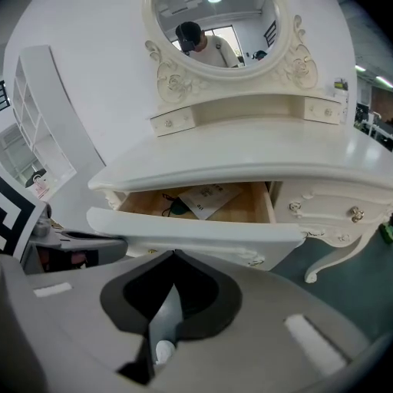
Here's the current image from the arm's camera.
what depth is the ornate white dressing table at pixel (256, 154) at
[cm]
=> 16.5 centimetres
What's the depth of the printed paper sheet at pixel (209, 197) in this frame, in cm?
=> 29.8 centimetres
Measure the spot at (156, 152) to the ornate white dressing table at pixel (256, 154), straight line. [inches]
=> 9.0 inches
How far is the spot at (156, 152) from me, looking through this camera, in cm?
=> 27.6 centimetres
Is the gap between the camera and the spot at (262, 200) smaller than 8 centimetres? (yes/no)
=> No
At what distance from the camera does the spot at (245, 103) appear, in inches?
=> 14.3 inches
